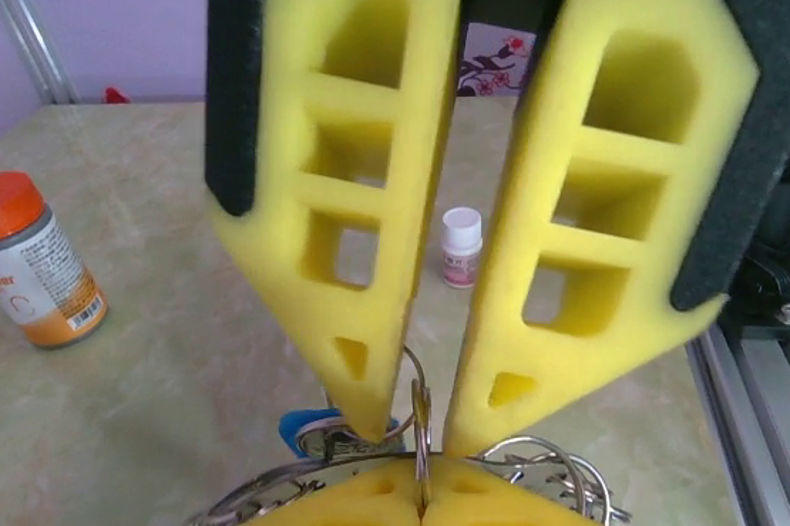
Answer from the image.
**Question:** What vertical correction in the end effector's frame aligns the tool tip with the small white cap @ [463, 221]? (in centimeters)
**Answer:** down: 7.4 centimeters

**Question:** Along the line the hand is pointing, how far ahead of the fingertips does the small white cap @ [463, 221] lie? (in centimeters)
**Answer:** 27.0 centimeters

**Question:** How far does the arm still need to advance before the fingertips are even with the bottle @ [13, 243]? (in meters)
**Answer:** 0.219 meters

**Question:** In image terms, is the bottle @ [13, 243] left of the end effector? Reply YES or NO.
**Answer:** YES

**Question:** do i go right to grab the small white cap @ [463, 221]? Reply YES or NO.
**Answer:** YES

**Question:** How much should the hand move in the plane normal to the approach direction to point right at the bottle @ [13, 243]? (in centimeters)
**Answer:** left: 24.0 centimeters; down: 6.8 centimeters

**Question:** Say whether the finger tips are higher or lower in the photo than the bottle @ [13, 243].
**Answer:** lower

